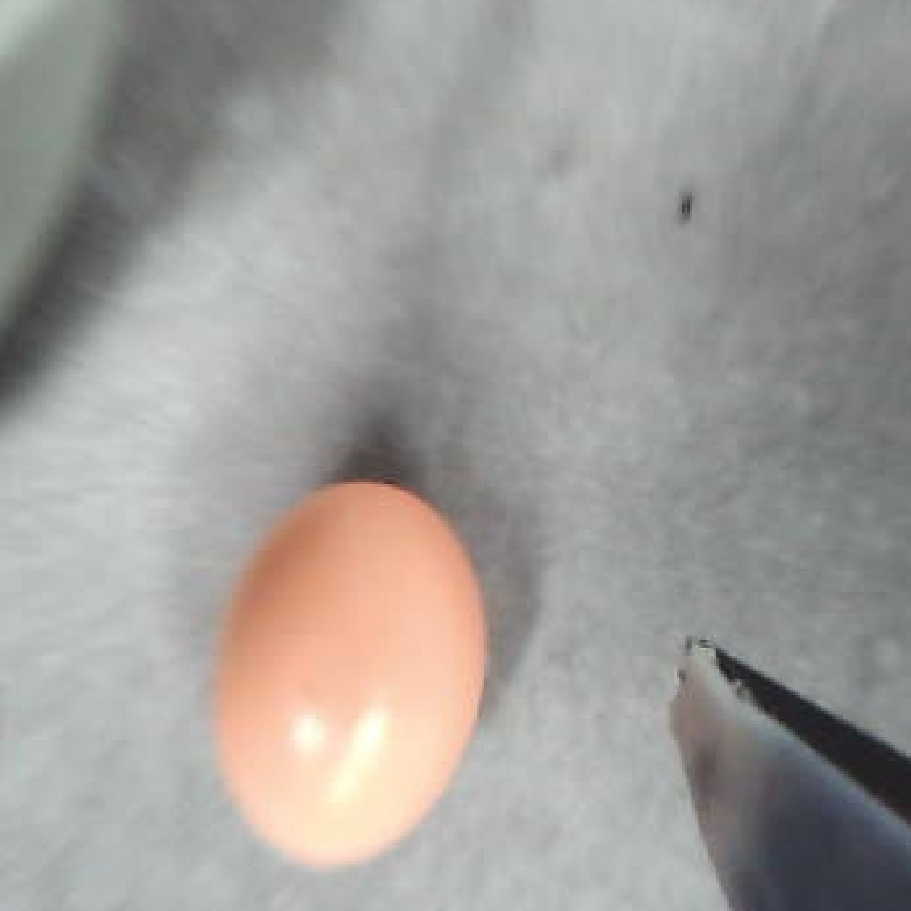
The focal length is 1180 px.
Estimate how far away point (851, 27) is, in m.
0.218
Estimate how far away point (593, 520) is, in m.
0.212
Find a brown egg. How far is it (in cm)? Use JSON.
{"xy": [354, 641], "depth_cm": 17.0}
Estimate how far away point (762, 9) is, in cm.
22.0
